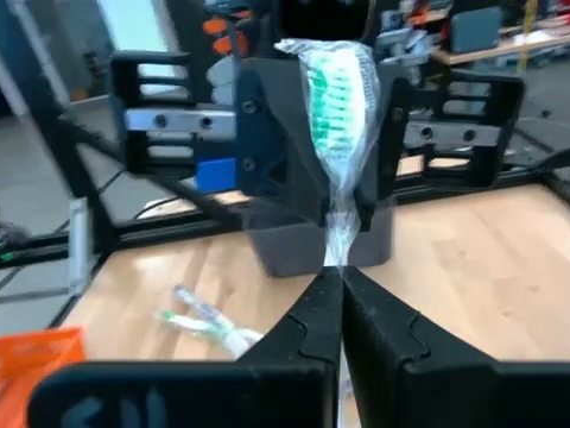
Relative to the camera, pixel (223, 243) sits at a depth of 633 millimetres.
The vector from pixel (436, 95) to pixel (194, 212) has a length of 571 millimetres.
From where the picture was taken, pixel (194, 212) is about 697 millimetres away.
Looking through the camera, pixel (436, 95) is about 179 millimetres away.
